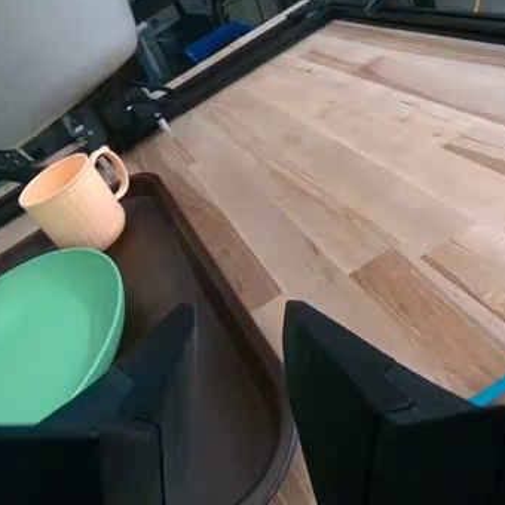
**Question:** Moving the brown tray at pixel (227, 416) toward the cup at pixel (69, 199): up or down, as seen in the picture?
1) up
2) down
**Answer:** 1

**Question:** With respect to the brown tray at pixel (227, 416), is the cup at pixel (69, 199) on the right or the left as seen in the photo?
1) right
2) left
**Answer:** 2

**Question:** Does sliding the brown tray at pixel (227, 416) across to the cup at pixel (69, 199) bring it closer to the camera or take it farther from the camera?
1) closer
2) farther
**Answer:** 2

